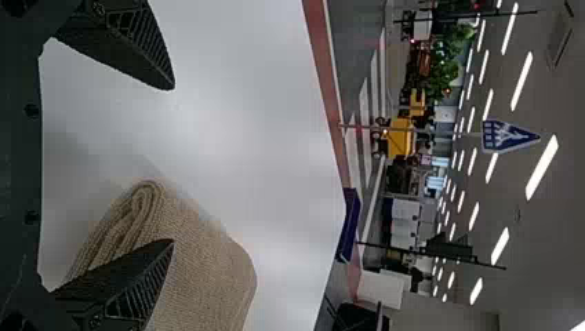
I wonder if the spot at (389, 15) is further away from the camera than the spot at (516, 229). (Y/N)
Answer: Y
Estimate the camera's range to the towel at (204, 272).
Answer: 0.27 m
Estimate depth: the spot at (407, 228).
Answer: 8.06 m
Looking at this photo, would you say the spot at (380, 17) is nearer to the camera than the spot at (553, 104)? (Y/N)
Answer: N
What's the distance from my viewpoint to the spot at (192, 111)?
Answer: 0.27 m
I'm wondering how far the spot at (192, 111) is from the towel at (204, 272).
Answer: 0.15 m
Please compute the straight-line distance between the spot at (558, 101) and the spot at (407, 228).
Answer: 4.75 m
How long would a straight line from the spot at (389, 15) to the spot at (380, 17) be?
Answer: 0.76 m
